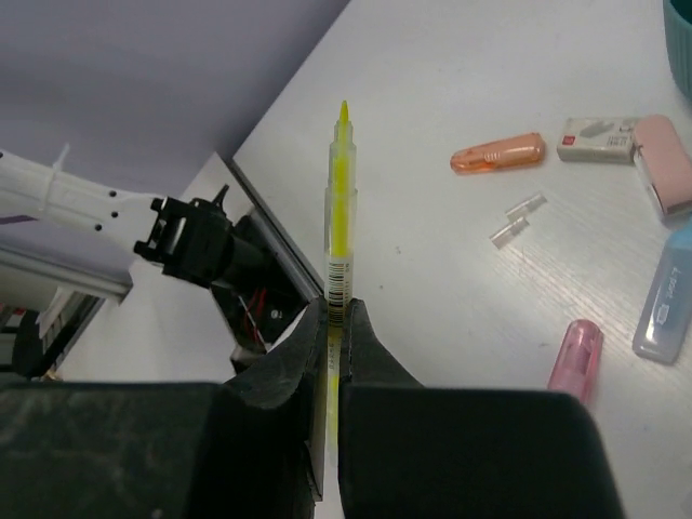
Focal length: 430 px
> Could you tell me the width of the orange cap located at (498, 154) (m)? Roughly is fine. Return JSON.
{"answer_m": 0.03}
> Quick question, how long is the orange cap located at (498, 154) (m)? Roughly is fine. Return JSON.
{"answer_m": 0.09}
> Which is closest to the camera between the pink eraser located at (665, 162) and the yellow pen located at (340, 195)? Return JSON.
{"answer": "yellow pen"}
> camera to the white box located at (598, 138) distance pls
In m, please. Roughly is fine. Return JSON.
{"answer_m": 0.32}
